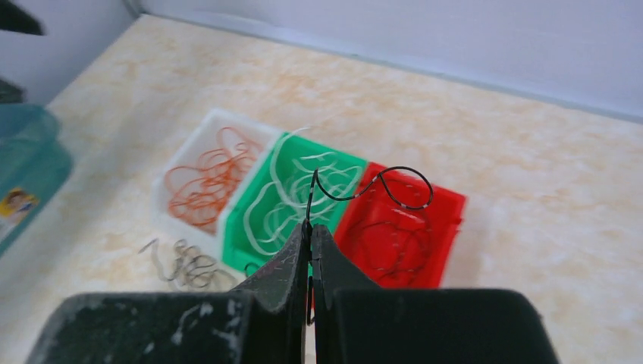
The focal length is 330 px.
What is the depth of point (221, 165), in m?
0.498
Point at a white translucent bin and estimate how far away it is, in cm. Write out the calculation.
Position in the image: (264, 134)
Opposite edges: (178, 238), (239, 114)
Apparent span = √((239 - 178)² + (238 - 114)²) = 138 px
Real span ≈ 18.6 cm
Distance from the camera = focal length · real span / apparent span = 330 · 18.6 / 138 = 44.5 cm
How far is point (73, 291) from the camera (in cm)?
43.9
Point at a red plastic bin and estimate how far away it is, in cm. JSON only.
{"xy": [393, 239], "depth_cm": 43.0}
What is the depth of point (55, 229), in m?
0.489
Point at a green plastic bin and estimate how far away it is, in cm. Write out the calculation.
Position in the image: (264, 218)
Opposite edges: (247, 268), (328, 147)
Apparent span = √((328 - 247)² + (268 - 147)²) = 146 px
Real span ≈ 17.8 cm
Distance from the camera = focal length · real span / apparent span = 330 · 17.8 / 146 = 40.2 cm
